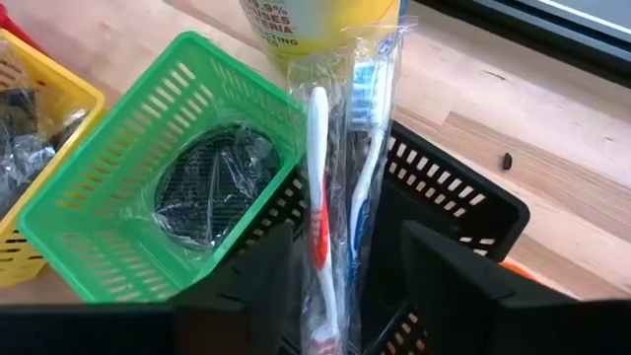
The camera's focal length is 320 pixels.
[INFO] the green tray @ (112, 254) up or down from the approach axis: down
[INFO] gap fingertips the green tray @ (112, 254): 17.4 cm
